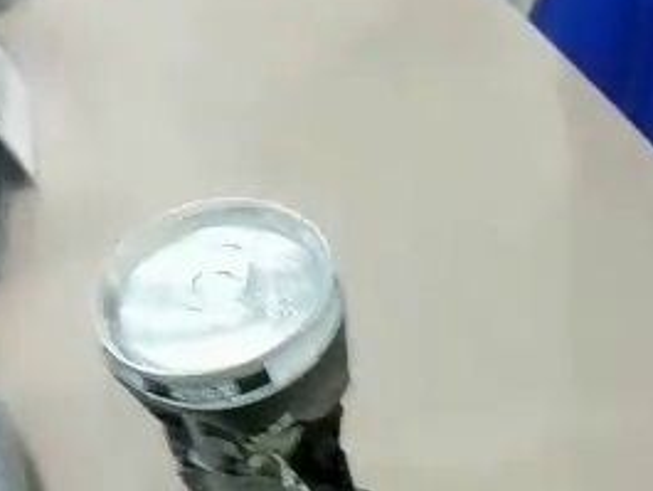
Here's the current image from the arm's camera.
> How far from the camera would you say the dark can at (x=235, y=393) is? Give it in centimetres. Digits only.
18.1
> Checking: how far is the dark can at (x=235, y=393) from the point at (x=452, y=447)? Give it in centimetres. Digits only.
14.9
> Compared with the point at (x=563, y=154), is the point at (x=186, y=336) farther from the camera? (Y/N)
N
